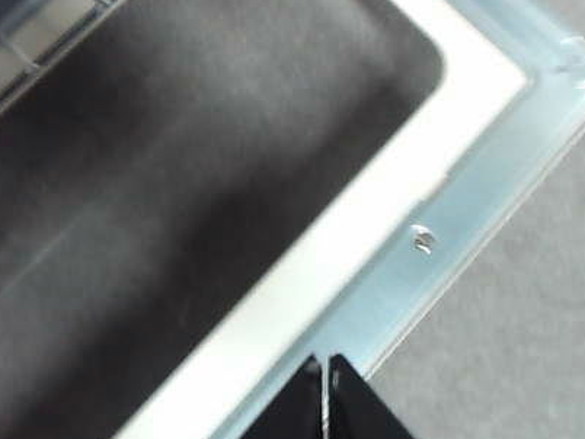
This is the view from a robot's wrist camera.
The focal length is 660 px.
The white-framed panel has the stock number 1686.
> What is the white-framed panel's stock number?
1686
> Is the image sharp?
No, it's rather blurry
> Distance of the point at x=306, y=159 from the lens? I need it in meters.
0.250 m
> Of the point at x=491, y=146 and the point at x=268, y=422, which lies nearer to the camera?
the point at x=268, y=422
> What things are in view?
White-framed dark panel, pale blue edging, gripper tip, grey surface
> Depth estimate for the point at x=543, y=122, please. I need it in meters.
0.218 m
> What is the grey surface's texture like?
Finely speckled
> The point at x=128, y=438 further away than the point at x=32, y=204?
no
